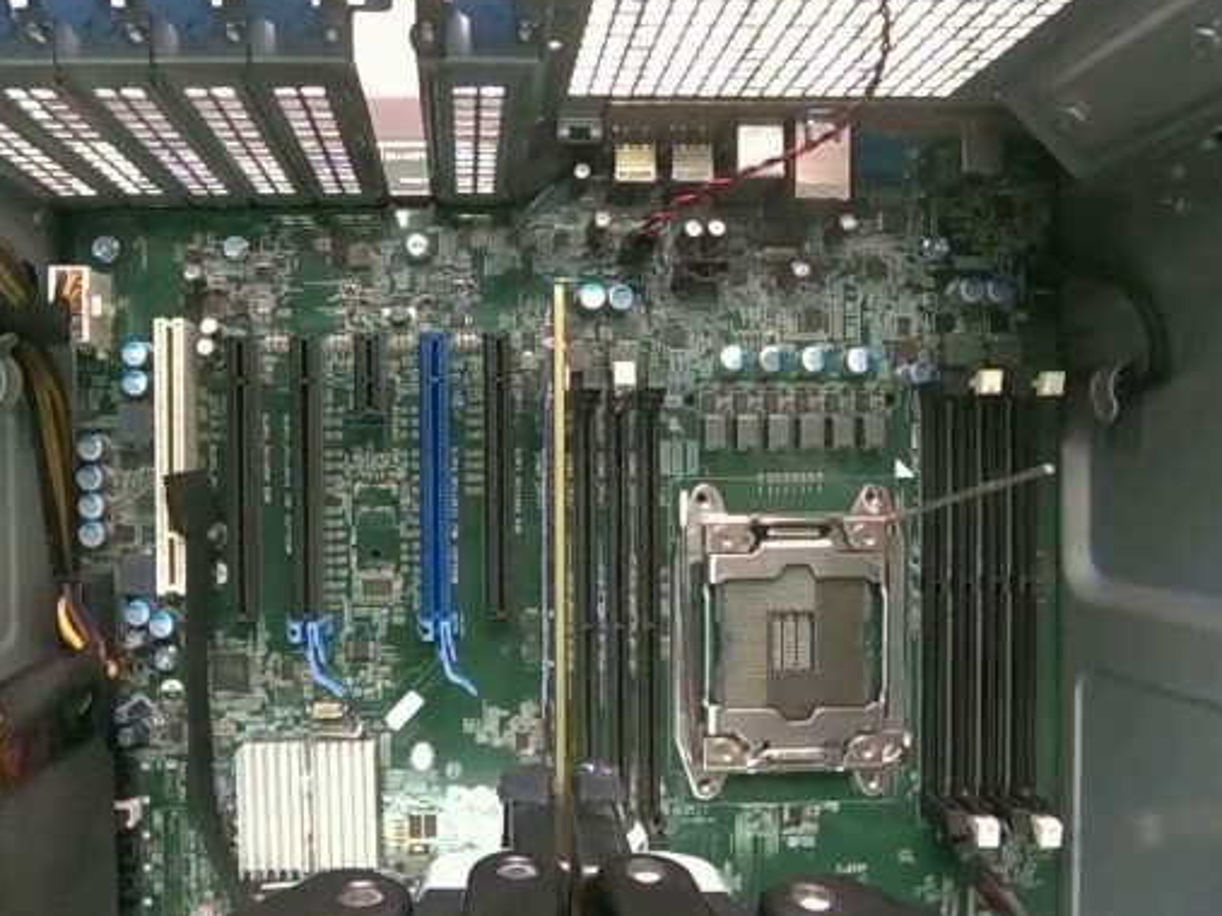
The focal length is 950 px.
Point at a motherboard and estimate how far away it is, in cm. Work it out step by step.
Pixel: (811, 671)
Edges: (85, 557), (1056, 530)
Size in pixels = sqrt((1056 - 85)^2 + (557 - 530)^2) = 971 px
Real size ≈ 32.0 cm
Depth = focal length * real size / size in pixels = 950 * 32.0 / 971 = 31.3 cm
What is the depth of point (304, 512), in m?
0.303
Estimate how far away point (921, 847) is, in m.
0.315
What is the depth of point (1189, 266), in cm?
26.2
